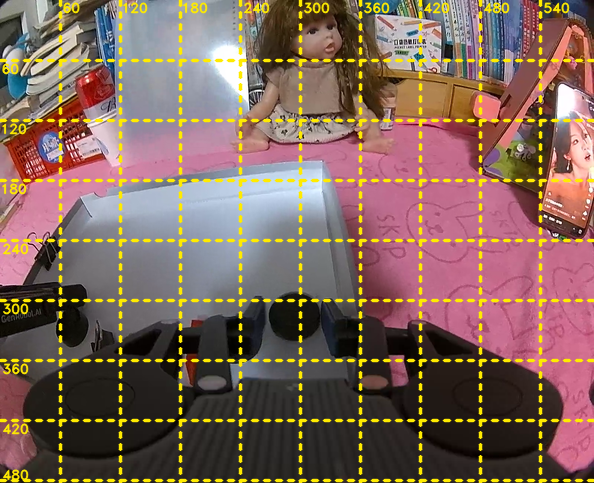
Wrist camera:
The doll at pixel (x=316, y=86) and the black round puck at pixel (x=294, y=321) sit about 30.1 centimeters from each other.
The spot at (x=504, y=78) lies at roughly 36.4 centimeters from the camera.
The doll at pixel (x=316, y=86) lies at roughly 33.0 centimeters from the camera.
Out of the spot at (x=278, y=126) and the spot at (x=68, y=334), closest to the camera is the spot at (x=68, y=334).
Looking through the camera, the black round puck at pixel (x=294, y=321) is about 17.1 centimeters away.
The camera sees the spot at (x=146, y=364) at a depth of 5.8 centimeters.
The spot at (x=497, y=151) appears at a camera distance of 26.3 centimeters.
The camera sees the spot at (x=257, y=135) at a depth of 36.3 centimeters.
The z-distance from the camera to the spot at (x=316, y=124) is 36.6 centimeters.
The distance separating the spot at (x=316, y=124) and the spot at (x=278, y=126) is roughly 5.6 centimeters.
